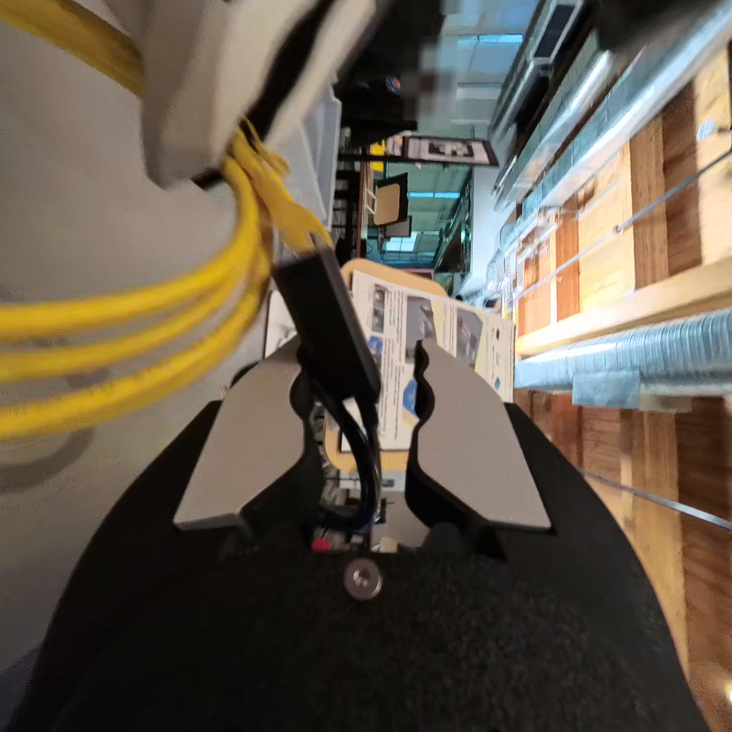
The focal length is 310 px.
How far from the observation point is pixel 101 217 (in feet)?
0.648

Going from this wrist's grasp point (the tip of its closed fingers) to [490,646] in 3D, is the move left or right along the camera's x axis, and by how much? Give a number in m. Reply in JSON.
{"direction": "right", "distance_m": 0.017}

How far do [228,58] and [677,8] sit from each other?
0.111m

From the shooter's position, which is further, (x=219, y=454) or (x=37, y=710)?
(x=219, y=454)

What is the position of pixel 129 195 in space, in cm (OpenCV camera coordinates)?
(-16.7, -12.1, 21.8)

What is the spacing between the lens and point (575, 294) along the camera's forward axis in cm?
404.4

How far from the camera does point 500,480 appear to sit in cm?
6.9

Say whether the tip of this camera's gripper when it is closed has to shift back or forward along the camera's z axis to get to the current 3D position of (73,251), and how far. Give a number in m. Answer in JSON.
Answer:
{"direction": "forward", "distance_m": 0.037}

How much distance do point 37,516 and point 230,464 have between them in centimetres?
18.7

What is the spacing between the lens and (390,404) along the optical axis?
50.5cm

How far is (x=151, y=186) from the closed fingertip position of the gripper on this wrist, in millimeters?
230

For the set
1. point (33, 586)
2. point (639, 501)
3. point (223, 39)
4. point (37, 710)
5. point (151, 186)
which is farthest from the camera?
point (639, 501)

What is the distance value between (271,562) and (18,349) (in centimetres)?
14.8

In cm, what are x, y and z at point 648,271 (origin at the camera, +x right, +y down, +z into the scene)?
(259.0, -86.8, 281.4)

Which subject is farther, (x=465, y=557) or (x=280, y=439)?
(x=280, y=439)

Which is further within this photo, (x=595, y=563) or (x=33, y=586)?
(x=33, y=586)

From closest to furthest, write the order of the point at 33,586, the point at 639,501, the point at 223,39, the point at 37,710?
the point at 37,710
the point at 223,39
the point at 33,586
the point at 639,501

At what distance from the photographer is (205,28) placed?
0.070m

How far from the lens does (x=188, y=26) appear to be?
0.229ft

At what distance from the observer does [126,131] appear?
211 mm

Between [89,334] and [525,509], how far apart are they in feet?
0.666

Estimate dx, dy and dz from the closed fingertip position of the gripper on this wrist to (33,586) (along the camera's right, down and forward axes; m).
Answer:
(-0.181, 0.131, 0.025)

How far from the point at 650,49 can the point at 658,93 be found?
13.05 inches

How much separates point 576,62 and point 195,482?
4934 mm

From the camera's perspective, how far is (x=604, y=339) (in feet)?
8.119

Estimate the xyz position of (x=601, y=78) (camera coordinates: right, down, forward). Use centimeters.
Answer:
(229.6, -279.7, 299.0)

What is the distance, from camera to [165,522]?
0.060 metres
